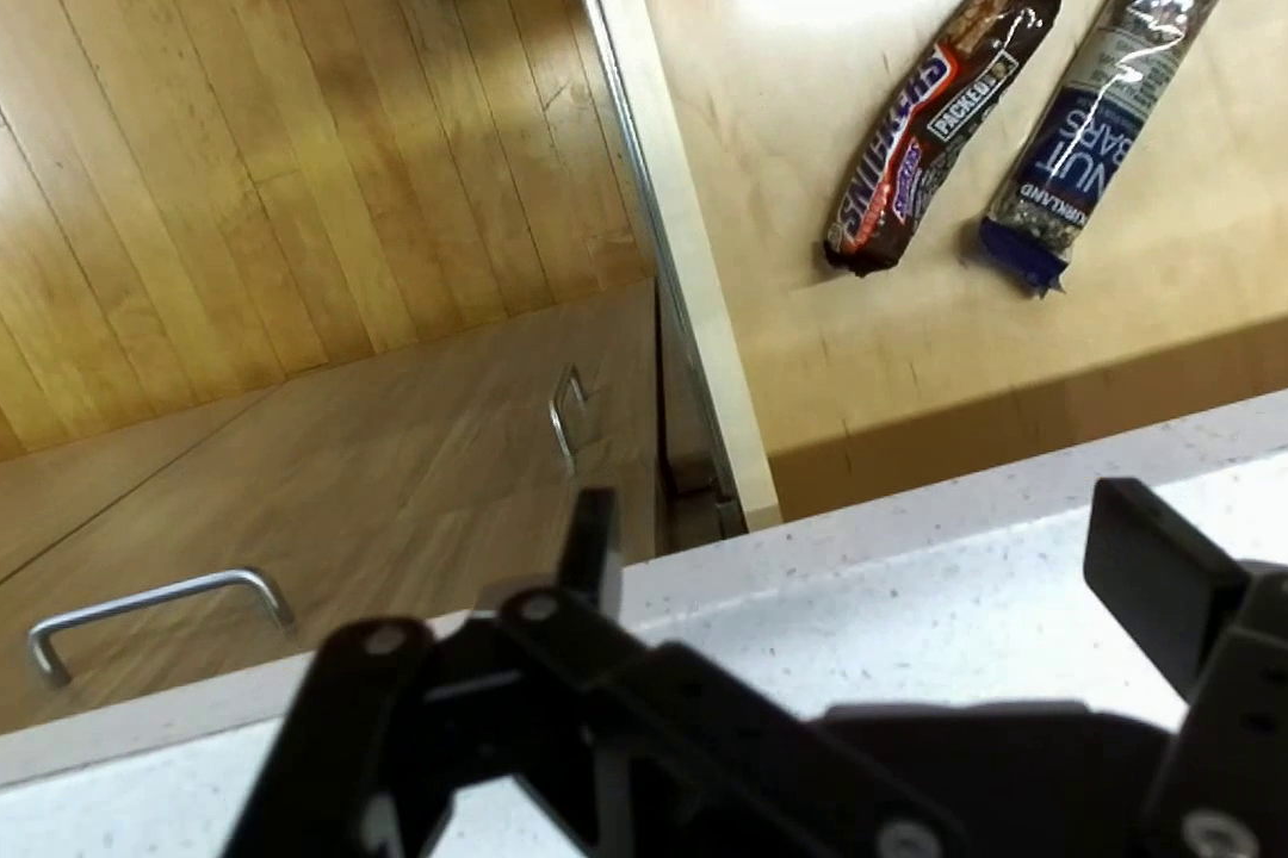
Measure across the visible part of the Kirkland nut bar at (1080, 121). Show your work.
Real span ≈ 3.6 cm
Edges: (1048, 104), (1130, 149)
Span in the image = √((1130 − 1048)² + (149 − 104)²) = 94 px
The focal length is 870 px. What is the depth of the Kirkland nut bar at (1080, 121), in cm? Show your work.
Distance from the camera = focal length × real span / span in the image = 870 × 3.6 / 94 = 33.3 cm
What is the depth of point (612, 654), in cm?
10.2
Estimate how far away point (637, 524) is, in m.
0.38
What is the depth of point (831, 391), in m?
0.38
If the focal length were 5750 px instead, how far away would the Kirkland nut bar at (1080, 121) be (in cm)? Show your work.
Distance from the camera = focal length × real span / span in the image = 5750 × 3.6 / 94 = 220.2 cm
